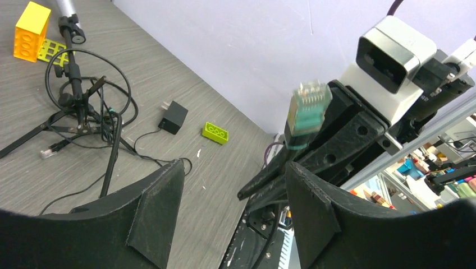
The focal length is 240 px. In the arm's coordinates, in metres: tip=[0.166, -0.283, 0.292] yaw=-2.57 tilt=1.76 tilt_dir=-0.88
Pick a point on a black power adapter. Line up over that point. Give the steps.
Black power adapter: at (172, 120)
Going straight down, the gripper lands: below the image
Error right in the image ≈ -0.015 m
Error up in the image ≈ 0.326 m
Image right, in the arm's axes = (cos(yaw), sin(yaw)) = (cos(-2.57), sin(-2.57)) = (-0.841, -0.541)
Image up, in the arm's axes = (-sin(yaw), cos(yaw)) = (0.541, -0.841)
Move = error right × image right + error up × image up = -0.015 × (-0.841, -0.541) + 0.326 × (0.541, -0.841) = (0.189, -0.266) m
New position = tip + move = (0.166, -0.283) + (0.189, -0.266) = (0.355, -0.549) m
Length of the move = √(0.189² + (-0.266)²) = 0.326 m
Lined up before the move (within 0.02 m)? 0.326 ≥ 0.02, so no
